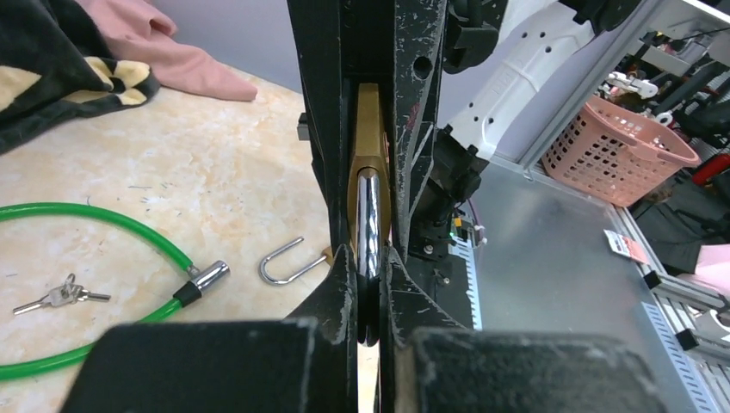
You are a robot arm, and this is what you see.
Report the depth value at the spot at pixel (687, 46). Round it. 79 cm
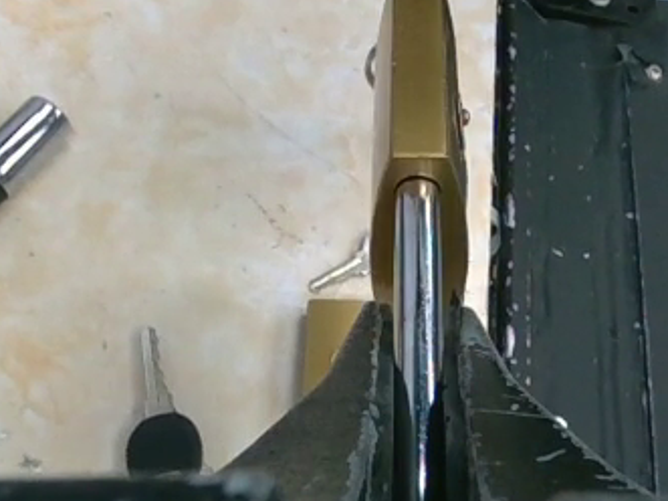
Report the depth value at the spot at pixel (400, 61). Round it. 14 cm
